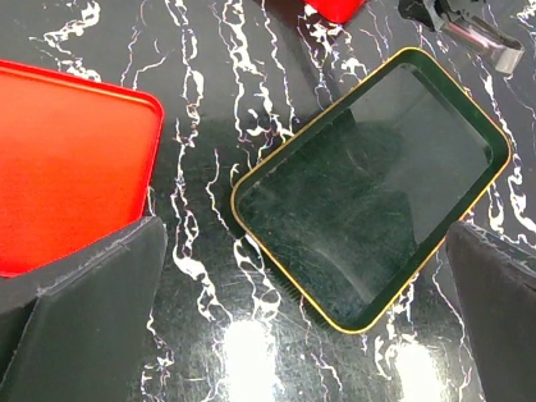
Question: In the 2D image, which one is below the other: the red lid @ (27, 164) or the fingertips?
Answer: The fingertips.

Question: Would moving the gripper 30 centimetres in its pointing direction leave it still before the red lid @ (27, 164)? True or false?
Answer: False.

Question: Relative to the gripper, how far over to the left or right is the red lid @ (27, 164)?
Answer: Left 24.8 centimetres.

